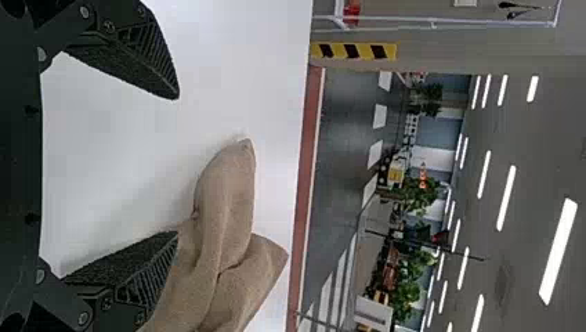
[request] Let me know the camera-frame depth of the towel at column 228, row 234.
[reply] It's 35.3 cm away.
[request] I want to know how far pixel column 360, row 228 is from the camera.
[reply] Roughly 686.0 cm from the viewpoint.
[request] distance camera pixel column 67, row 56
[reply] Its depth is about 22.9 cm.
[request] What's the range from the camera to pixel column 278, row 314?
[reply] Looks like 74.2 cm.
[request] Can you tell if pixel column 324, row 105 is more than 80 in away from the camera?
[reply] Yes.
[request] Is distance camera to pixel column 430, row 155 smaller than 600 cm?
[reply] No.
